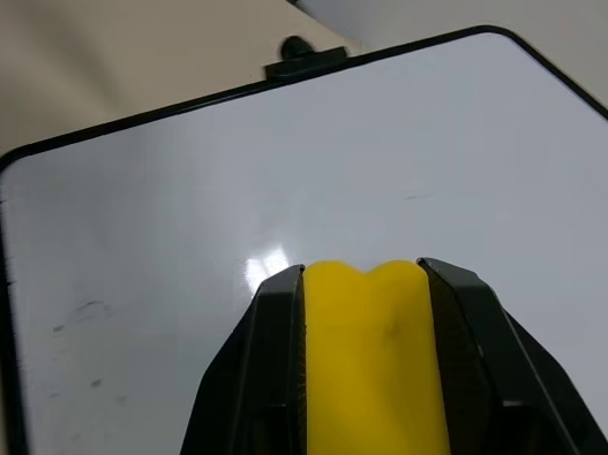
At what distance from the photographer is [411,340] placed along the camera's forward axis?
0.280ft

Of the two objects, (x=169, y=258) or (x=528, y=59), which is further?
(x=528, y=59)

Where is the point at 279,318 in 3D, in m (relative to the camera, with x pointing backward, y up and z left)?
(-0.079, -0.016, 0.004)

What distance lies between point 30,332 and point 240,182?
0.065 metres

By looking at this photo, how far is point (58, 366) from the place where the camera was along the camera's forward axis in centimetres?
10.3

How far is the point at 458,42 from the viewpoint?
0.566 feet

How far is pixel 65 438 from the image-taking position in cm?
9.5

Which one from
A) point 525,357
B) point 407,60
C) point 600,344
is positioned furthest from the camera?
point 407,60

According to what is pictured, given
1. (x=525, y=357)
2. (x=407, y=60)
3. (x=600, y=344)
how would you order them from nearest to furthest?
(x=525, y=357) < (x=600, y=344) < (x=407, y=60)

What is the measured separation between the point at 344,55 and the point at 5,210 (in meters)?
0.116

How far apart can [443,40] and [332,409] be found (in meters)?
0.148

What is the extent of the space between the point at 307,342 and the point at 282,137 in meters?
0.077

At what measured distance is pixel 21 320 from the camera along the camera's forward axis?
0.108 metres

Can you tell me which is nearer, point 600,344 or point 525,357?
point 525,357

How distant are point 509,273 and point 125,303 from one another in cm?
9.9

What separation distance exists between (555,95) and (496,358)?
0.423 feet

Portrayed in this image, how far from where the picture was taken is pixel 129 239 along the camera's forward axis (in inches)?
4.79

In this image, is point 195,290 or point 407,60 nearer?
point 195,290

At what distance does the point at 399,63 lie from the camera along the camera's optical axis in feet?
0.538

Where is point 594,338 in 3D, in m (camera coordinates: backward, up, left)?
(-0.108, -0.027, -0.072)

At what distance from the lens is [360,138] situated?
5.67 inches

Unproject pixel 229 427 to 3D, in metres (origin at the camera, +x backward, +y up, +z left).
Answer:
(-0.060, -0.027, 0.010)

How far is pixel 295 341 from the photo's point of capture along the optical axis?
7.4 centimetres
